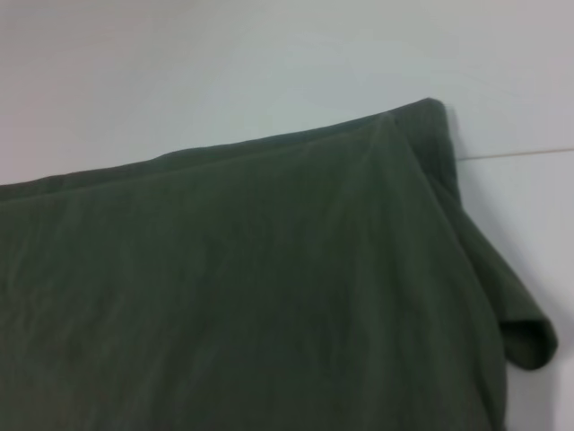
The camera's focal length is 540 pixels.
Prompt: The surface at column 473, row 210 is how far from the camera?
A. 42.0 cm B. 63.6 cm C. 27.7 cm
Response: C

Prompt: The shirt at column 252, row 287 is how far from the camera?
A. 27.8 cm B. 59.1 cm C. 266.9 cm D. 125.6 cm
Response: A

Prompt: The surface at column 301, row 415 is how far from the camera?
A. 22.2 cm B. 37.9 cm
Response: A

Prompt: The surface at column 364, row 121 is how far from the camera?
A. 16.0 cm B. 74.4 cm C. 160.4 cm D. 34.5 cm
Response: D

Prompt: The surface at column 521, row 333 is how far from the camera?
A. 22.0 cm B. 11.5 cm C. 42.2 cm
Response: A

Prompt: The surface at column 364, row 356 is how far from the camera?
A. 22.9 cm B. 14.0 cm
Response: A

